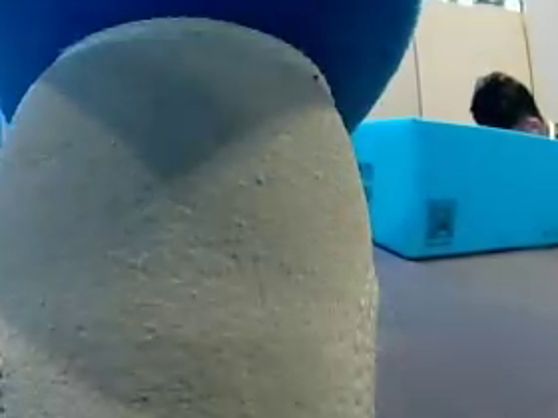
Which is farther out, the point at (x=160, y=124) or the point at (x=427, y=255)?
The point at (x=427, y=255)
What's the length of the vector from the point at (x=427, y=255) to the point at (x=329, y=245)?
15.2 inches
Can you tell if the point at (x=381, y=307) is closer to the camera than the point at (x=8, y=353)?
No
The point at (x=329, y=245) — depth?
2.6 inches
